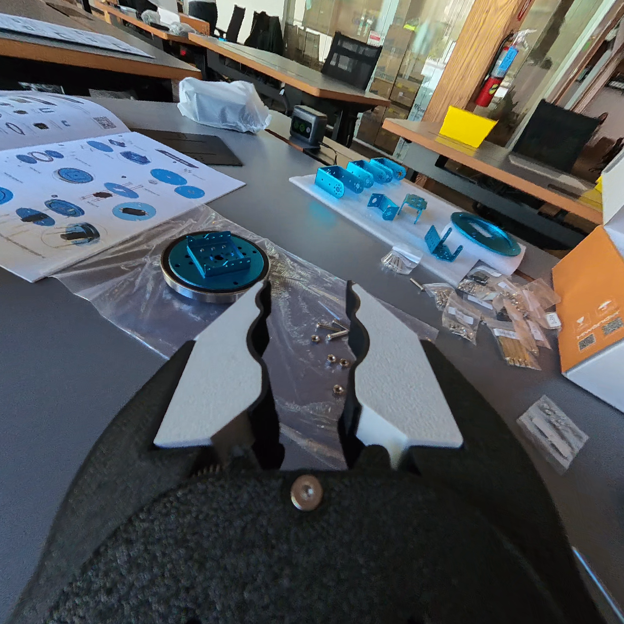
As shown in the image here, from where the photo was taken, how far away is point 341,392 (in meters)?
0.193

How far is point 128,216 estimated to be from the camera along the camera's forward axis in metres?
0.275

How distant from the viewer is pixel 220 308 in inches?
8.68

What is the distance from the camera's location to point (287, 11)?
397.9cm

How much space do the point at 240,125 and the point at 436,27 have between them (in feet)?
13.962

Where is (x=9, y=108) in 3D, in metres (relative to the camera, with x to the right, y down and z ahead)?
(-0.387, -0.260, 0.335)

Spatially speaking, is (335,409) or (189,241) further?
(189,241)

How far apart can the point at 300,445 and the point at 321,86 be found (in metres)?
1.785

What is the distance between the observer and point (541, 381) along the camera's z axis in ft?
0.834

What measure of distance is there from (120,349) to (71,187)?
0.773 feet

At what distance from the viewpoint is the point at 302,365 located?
0.664 ft

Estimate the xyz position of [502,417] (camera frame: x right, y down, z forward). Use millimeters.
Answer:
(155, 86, 213)

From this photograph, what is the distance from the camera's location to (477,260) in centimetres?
39.4

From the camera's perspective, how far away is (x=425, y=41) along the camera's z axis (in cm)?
319.9

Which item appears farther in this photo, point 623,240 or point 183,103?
point 183,103

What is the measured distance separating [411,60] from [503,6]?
2125 millimetres

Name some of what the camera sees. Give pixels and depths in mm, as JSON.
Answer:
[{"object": "open manual", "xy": [84, 196], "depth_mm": 280}, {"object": "round bearing plate", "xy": [223, 283], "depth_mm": 220}, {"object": "plastic sheet", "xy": [135, 287], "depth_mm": 215}, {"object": "worktop", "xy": [304, 216], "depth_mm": 368}]

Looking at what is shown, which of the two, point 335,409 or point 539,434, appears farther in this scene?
point 539,434
